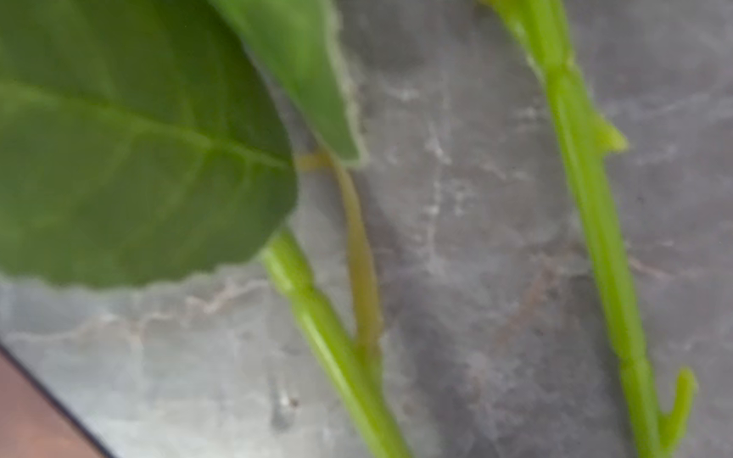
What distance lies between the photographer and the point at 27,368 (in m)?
0.092

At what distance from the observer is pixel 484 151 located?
7.6 centimetres

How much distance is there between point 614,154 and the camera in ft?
0.241

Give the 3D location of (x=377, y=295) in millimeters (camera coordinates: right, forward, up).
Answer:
(2, 82, -9)

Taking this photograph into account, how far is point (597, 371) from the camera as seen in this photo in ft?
0.258

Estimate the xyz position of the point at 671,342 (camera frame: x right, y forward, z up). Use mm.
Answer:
(45, 76, -15)

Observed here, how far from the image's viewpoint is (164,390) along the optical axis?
0.089 metres

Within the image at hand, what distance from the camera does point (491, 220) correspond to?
3.06 inches

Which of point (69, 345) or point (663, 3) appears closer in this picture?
point (663, 3)

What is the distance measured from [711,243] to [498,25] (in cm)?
4.1

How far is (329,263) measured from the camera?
0.270ft

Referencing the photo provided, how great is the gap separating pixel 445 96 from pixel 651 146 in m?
0.028

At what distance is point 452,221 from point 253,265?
28mm

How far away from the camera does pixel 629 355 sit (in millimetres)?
76

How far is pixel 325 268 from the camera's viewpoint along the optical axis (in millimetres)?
82

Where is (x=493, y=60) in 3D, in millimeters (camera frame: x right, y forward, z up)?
(17, 74, 20)

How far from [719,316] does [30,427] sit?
101mm

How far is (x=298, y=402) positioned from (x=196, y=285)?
0.021 m
